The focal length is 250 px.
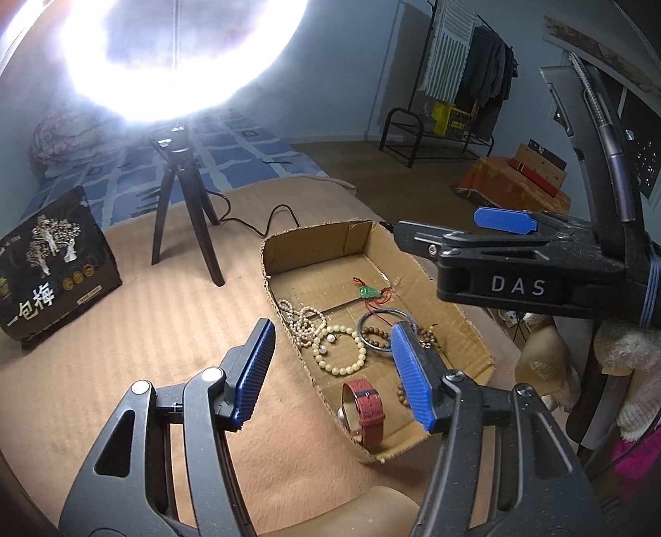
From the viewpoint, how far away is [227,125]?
34.93 inches

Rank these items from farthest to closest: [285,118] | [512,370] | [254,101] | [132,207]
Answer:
[285,118] > [254,101] > [132,207] > [512,370]

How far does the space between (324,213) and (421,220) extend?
83.8 centimetres

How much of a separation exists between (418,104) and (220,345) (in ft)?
7.980

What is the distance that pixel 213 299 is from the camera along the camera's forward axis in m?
0.296

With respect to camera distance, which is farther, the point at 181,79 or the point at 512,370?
the point at 512,370

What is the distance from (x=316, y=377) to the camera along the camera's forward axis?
0.796 feet

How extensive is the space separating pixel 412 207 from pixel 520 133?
2.158 m

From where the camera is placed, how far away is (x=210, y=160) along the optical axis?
2.001 feet

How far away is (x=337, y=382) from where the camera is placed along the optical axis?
0.241 metres

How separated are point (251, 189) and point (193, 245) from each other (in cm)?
19.1

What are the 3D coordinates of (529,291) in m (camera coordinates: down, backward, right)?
(0.011, -0.071, 0.071)

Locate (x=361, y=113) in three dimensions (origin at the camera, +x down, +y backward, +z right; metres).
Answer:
(-1.191, -1.799, 0.247)

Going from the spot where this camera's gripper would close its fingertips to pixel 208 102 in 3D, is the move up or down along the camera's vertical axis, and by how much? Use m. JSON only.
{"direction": "up", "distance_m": 0.200}

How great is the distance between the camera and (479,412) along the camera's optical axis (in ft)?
0.183

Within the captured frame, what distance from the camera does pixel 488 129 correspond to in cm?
187.6

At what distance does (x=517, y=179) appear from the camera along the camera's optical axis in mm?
1179

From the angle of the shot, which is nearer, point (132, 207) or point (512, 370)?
point (512, 370)

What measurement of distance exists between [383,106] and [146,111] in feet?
6.973

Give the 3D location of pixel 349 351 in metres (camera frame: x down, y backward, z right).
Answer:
(0.101, -0.271, 0.021)

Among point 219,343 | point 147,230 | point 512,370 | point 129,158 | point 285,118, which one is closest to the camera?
point 219,343

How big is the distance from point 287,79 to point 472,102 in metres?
1.623

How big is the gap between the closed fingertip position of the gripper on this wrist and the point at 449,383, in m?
0.071

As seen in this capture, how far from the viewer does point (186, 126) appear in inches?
8.97

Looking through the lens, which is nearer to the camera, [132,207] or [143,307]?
[143,307]

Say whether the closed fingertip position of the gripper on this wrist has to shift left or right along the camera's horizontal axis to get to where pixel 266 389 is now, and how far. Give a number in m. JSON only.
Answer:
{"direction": "left", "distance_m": 0.064}

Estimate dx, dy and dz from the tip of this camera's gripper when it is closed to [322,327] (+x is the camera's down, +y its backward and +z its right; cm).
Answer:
(4.0, -15.1, -0.9)
